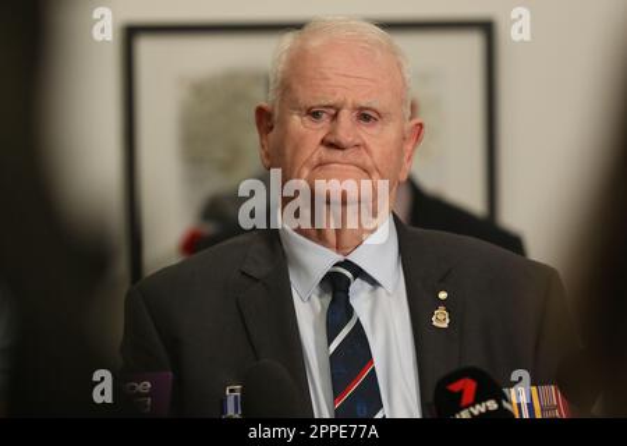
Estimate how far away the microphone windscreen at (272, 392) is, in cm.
412.0
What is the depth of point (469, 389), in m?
4.07
